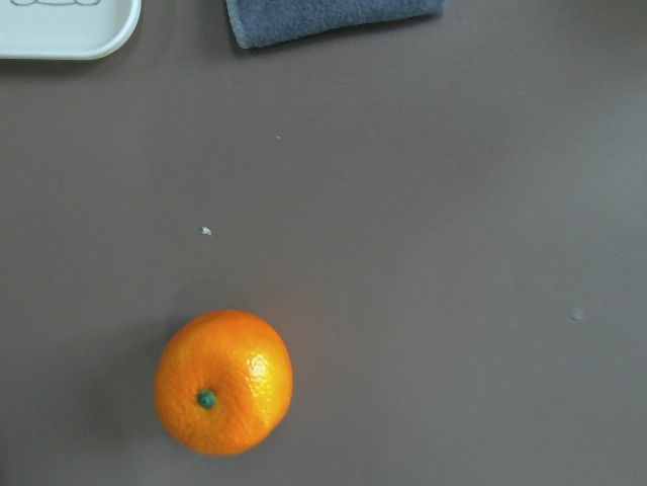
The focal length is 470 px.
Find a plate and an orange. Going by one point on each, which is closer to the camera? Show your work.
Plate: at (38, 29), depth ≈ 29.0 cm
Orange: at (223, 380), depth ≈ 22.4 cm
Compare the depths: 22.4 < 29.0
Closer to the camera: orange
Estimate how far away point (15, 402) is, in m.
0.30
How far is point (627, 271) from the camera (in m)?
0.26
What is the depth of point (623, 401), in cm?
26.4
